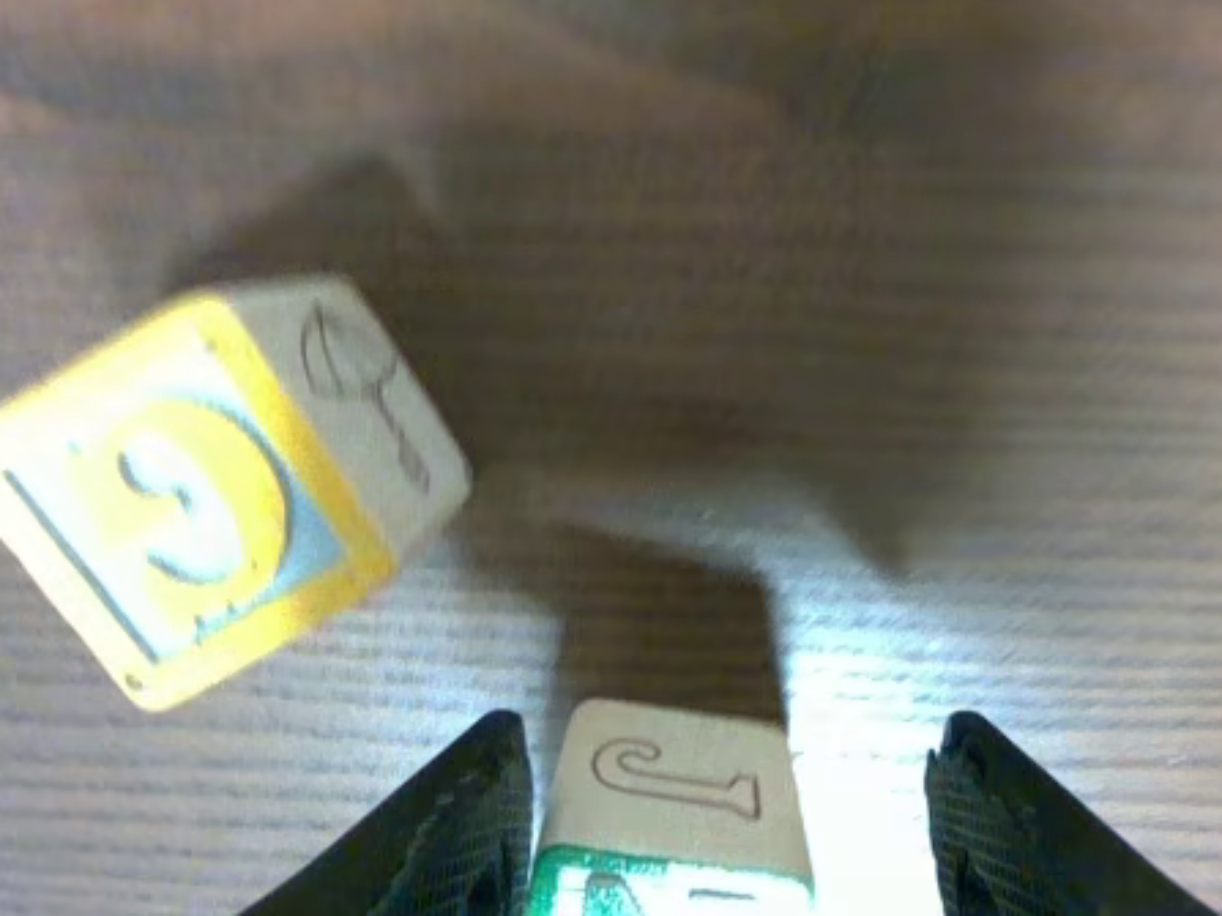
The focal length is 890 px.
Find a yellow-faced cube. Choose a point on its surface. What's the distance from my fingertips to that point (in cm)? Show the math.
Where the fingertips would meet: pixel (714, 763), depth: about 9.5 cm
Yellow-faced cube: pixel (209, 479), depth: about 7.9 cm
Ahead = object depth - fingertip depth = 7.9 - 9.5 = -1.6 cm
Right of the fingertips: about -4.5 cm
Down from the fingertips: about -3.1 cm
Distance = sqrt(ahead^2 + right^2 + down^2) = sqrt((-1.6)^2 + (-4.5)^2 + (-3.1)^2) = 5.7 cm
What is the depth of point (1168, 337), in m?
0.110
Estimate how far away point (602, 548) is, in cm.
11.4
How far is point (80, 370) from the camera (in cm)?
7.7
